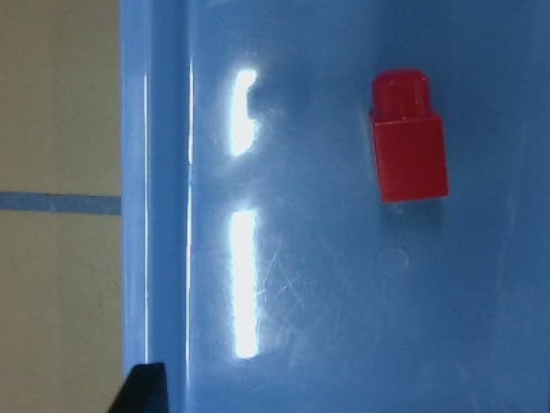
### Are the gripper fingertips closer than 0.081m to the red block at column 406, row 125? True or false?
false

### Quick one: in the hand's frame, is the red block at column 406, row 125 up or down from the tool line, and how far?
0.055m up

